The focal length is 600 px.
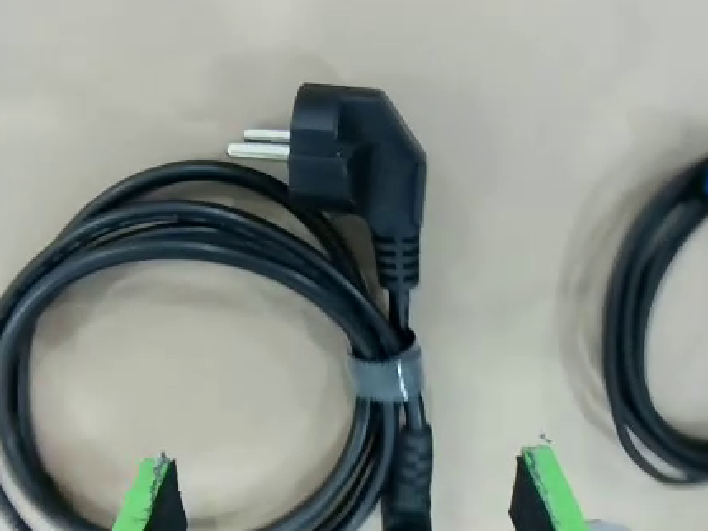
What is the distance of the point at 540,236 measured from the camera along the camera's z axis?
20.0 cm

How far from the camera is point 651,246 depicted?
194 mm

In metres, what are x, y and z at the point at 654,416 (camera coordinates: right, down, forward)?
(0.118, 0.057, 0.208)

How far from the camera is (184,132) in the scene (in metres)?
0.179

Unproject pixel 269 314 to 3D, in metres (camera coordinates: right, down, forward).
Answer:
(-0.027, 0.016, 0.192)

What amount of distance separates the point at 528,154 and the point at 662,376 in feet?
0.351

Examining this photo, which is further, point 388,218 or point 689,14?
point 689,14

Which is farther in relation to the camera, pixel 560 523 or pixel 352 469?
pixel 352 469

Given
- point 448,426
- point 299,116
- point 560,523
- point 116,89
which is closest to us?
point 560,523

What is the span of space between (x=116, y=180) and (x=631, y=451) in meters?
0.208

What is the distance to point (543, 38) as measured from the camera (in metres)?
0.188

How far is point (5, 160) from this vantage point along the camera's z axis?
17.2 cm

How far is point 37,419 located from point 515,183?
0.610ft

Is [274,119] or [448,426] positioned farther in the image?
[448,426]

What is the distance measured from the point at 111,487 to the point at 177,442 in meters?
0.033

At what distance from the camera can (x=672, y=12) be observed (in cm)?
19.2

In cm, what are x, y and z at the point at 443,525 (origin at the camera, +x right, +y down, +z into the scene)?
(3.5, 10.0, 21.6)

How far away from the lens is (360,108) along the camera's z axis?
15.4 cm

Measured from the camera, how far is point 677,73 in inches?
7.74

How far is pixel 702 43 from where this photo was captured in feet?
0.642

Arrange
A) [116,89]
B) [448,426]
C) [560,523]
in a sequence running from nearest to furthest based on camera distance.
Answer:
1. [560,523]
2. [116,89]
3. [448,426]

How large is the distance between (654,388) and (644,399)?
1.6 centimetres

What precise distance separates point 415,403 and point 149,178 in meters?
0.107
